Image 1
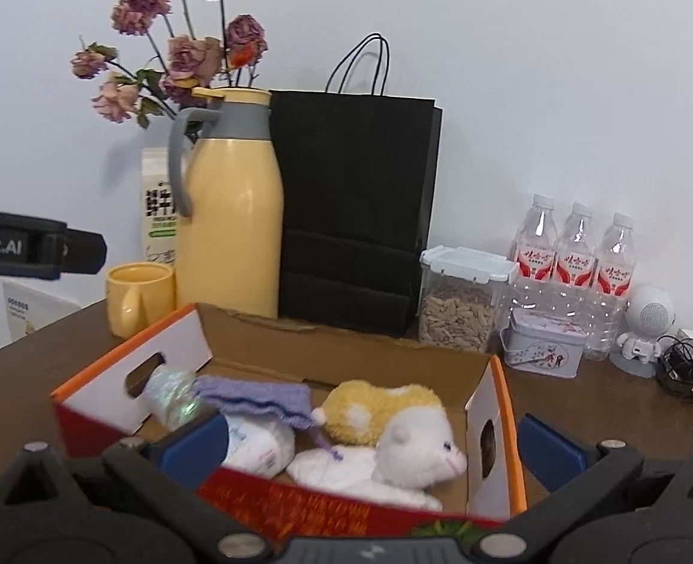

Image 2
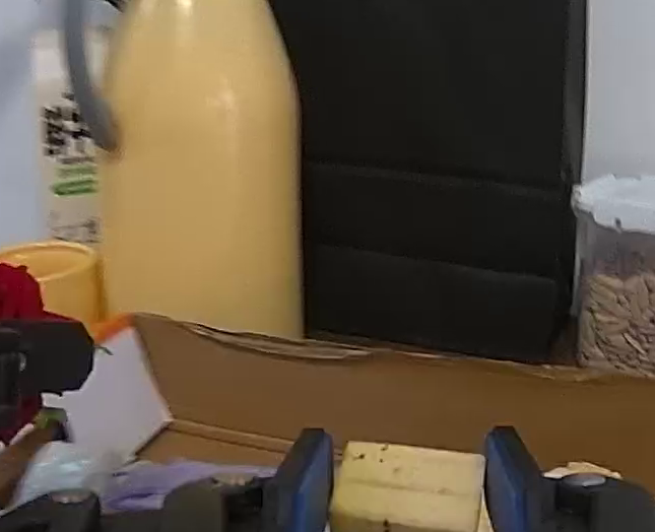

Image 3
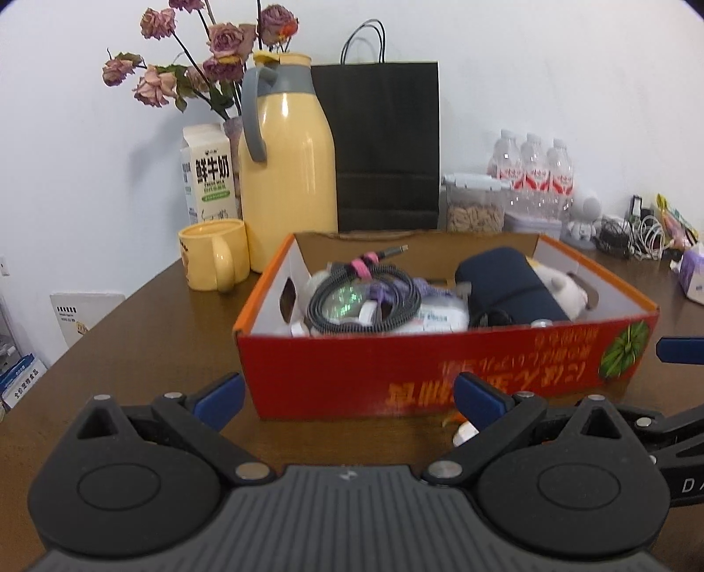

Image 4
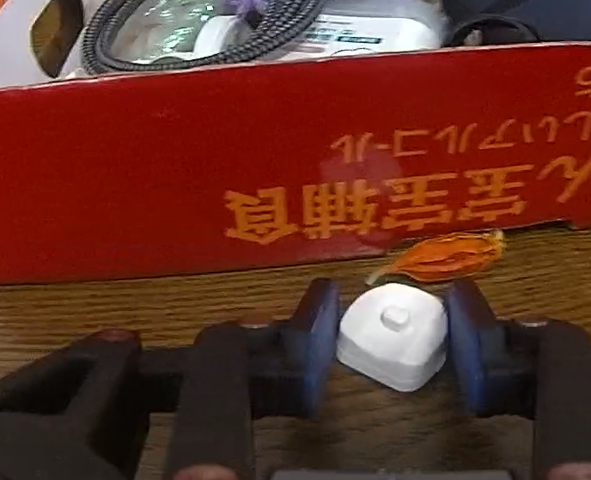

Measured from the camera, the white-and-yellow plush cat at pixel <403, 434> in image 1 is 29.3cm away.
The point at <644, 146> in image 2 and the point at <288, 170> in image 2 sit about 28.6cm from each other.
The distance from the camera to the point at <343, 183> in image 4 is 16.7cm.
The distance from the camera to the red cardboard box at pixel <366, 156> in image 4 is 16.1cm.
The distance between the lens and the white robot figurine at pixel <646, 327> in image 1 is 54.8cm.
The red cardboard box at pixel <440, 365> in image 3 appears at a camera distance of 18.5cm.
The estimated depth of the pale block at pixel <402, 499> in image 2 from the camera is 13.0cm.
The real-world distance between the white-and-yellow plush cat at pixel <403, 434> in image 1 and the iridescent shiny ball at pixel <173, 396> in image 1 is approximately 19.0cm.
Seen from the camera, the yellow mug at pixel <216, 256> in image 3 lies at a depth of 35.8cm.
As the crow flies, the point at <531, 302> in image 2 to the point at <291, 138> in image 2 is 19.8cm.
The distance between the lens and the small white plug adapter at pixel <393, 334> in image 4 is 13.7cm.
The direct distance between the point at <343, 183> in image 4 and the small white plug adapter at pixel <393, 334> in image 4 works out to 4.7cm.
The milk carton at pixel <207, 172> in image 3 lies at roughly 46.9cm from the camera.
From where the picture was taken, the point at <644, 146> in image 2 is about 55.8cm away.
